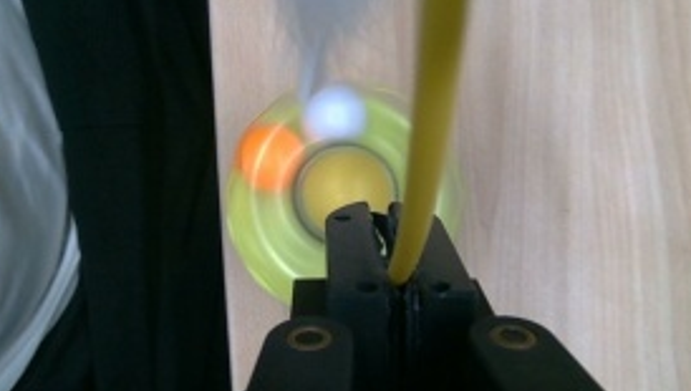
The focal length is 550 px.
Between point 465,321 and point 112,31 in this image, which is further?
point 112,31

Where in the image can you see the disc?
(255,243)

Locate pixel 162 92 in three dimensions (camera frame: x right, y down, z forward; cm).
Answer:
(-9.7, -5.5, 29.0)

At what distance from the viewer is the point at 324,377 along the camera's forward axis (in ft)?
0.214

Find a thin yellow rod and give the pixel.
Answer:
(440,71)

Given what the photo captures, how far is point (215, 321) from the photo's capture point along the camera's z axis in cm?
30.6

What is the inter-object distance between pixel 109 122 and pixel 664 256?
0.284 m

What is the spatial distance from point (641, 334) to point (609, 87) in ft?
0.393

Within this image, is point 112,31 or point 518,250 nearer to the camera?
point 518,250

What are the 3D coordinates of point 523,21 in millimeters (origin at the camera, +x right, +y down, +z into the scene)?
(82, -80, 256)

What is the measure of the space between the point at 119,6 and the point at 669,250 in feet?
0.990

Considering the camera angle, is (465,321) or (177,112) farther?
(177,112)

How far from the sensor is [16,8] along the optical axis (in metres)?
0.278

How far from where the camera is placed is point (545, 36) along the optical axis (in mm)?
258

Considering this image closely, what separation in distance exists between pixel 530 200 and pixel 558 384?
8.05 inches

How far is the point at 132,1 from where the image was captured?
0.946 ft

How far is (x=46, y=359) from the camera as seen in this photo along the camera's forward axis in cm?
29.4

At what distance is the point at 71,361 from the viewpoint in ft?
0.975

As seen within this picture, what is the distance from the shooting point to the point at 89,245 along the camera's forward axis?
28.2 cm
